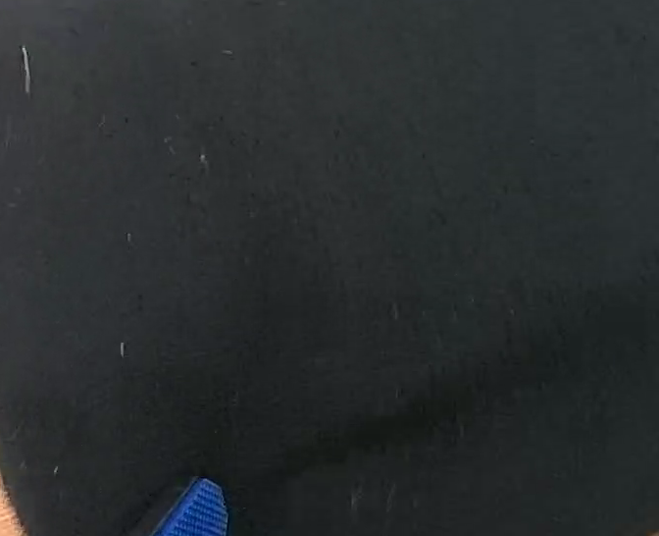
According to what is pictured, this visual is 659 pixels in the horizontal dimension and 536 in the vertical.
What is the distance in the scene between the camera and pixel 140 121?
150mm

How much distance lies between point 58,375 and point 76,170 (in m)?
0.051

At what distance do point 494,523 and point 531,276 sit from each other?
0.196 ft

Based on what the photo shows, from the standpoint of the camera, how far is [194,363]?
138mm

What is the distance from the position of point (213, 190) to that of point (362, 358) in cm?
5.4

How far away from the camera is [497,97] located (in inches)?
5.94

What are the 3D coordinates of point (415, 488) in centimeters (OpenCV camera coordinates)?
(1.8, 4.9, 12.9)

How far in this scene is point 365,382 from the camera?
5.36 inches

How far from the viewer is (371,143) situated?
148 mm

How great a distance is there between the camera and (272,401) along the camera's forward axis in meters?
0.136

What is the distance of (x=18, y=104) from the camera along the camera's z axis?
156 mm

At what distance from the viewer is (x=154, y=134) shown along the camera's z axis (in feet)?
0.490

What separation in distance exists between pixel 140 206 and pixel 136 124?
0.022 meters

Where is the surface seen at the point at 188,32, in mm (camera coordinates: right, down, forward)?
(-41, -63, 153)

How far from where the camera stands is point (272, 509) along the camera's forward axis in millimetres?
130

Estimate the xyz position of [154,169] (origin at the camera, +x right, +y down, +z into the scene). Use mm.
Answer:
(-45, -25, 147)

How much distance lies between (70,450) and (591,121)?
0.159 metres

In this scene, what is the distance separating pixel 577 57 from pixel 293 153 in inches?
3.27
